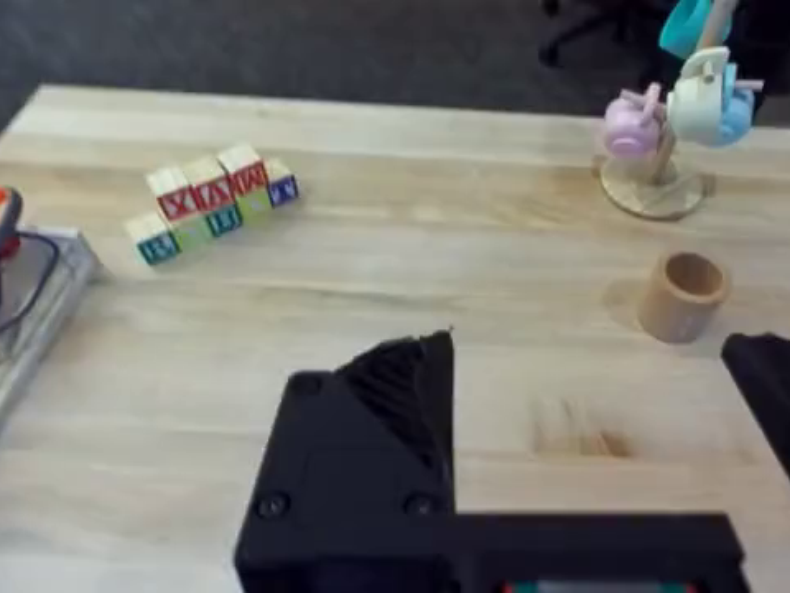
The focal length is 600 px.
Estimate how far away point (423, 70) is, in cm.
224.6
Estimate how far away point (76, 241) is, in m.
0.494
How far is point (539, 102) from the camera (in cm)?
214.5
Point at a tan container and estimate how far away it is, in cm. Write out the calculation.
Pixel: (687, 290)
Endpoints: (662, 340), (704, 256)
Size in the image = √((704 − 662)² + (340 − 256)²) = 94 px
True size ≈ 7.5 cm
Depth = focal length × true size ÷ size in the image = 600 × 7.5 ÷ 94 = 47.9 cm
